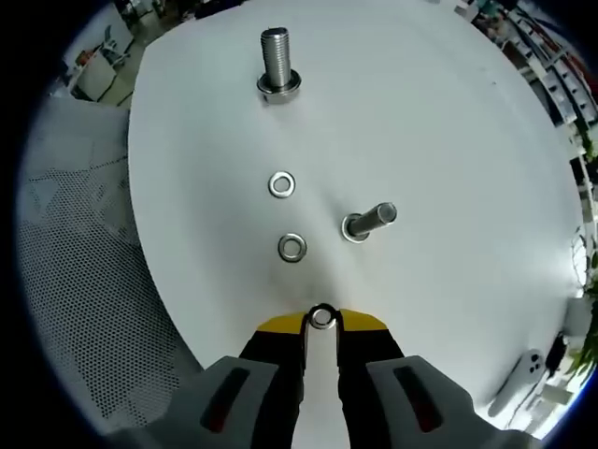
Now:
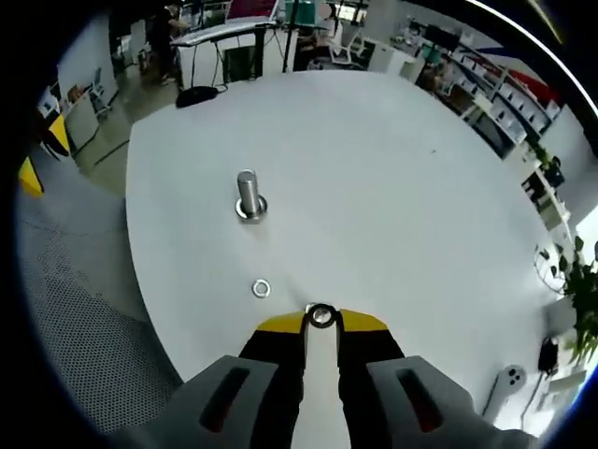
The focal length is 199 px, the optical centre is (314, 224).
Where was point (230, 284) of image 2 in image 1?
[240, 177]
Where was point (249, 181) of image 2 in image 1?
[276, 35]
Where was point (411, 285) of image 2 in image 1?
[476, 215]
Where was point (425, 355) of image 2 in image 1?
[474, 312]
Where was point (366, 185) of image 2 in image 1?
[427, 85]
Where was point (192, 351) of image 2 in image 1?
[183, 272]
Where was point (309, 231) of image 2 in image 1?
[357, 116]
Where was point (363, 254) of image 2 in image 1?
[425, 158]
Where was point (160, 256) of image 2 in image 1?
[159, 155]
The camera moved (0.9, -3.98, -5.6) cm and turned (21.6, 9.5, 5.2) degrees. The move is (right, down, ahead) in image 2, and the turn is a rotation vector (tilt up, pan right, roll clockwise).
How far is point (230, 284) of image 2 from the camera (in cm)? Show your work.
In image 1: (240, 177)
Lens distortion: too large to triangulate
Depth ≈ 18.4 cm
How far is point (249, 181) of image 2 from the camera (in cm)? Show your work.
In image 1: (276, 35)
Lens distortion: too large to triangulate
Depth ≈ 17.0 cm
